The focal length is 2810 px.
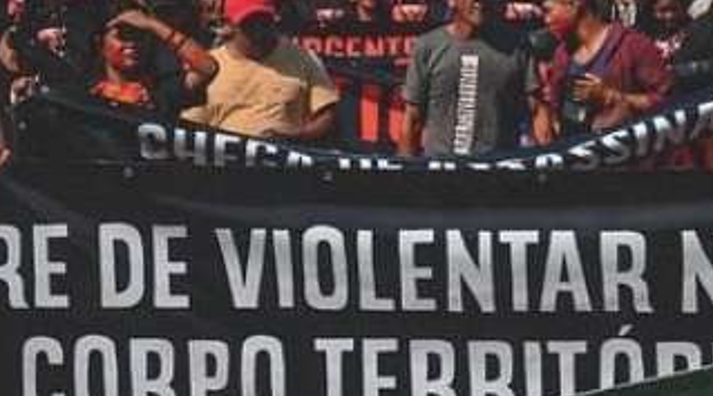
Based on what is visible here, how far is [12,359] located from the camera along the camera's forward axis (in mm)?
6375

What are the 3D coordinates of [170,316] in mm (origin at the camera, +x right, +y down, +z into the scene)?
(-419, 267, 6369)

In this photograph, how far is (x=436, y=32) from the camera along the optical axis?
438 inches

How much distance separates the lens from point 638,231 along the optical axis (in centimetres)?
636

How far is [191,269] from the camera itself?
6389 millimetres

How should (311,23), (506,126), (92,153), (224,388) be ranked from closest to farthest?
(224,388), (92,153), (506,126), (311,23)

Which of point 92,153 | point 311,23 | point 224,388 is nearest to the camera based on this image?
point 224,388

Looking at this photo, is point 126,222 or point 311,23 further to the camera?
point 311,23

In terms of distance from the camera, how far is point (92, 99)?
27.1 ft

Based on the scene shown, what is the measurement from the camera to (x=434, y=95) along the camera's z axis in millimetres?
10960

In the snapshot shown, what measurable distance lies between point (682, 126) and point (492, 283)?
198 centimetres

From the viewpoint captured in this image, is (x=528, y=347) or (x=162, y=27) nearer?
(x=528, y=347)

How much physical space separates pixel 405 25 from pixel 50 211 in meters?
9.41

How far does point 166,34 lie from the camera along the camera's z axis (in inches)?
437

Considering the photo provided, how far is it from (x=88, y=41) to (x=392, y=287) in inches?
286

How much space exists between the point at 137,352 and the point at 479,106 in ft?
15.3

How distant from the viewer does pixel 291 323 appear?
6367 millimetres

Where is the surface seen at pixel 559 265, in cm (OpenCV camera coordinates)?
(46, 15, 637)

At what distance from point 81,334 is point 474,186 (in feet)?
3.12

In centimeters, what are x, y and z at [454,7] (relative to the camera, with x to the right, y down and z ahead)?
(39, -75, 1116)

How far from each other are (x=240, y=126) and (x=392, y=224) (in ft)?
13.3

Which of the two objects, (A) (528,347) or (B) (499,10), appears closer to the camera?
(A) (528,347)

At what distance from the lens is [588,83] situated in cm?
964
